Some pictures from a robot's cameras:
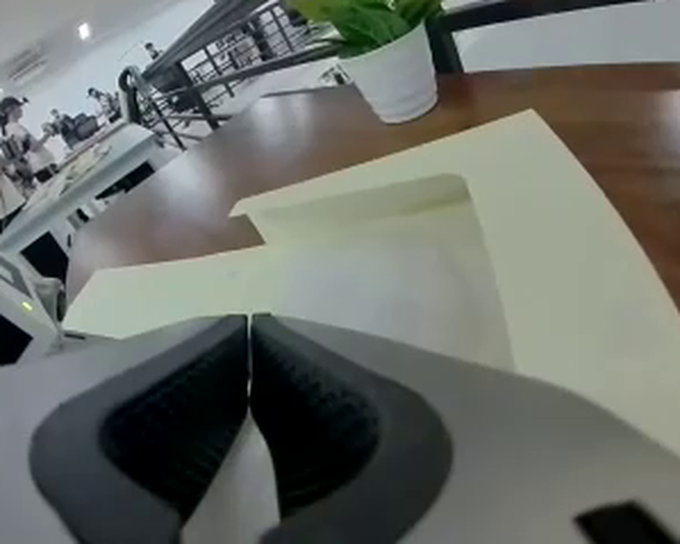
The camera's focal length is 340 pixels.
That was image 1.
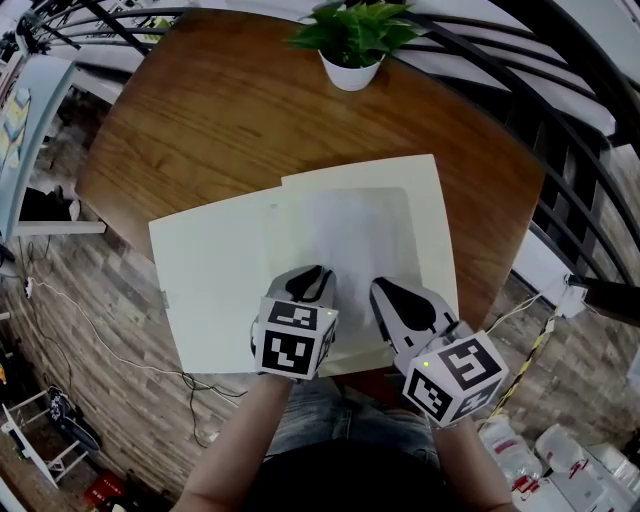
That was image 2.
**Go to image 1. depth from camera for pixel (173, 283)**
339 mm

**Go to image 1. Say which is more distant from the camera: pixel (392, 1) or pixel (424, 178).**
pixel (392, 1)

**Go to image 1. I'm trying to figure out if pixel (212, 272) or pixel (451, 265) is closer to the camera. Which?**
pixel (451, 265)

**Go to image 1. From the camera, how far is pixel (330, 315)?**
239 mm

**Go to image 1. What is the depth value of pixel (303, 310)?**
250 mm

